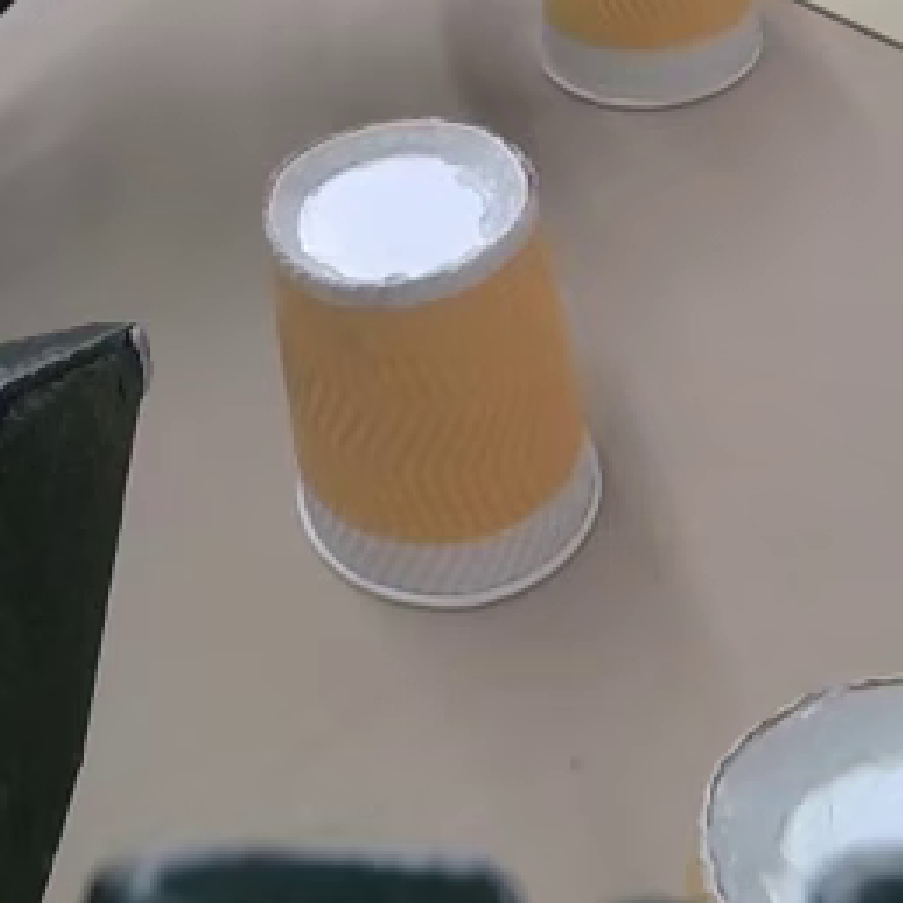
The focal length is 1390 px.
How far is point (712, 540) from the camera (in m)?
0.307
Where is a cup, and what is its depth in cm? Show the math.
Pixel: (453, 477)
Opposite edges: (368, 127), (475, 602)
Apparent size = sqrt((475 - 368)**2 + (602 - 127)**2) = 487 px
True size ~ 10.3 cm
Distance from the camera = focal length * true size / apparent size = 1390 * 10.3 / 487 = 29.4 cm
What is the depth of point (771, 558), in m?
0.303
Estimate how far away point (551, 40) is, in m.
0.435
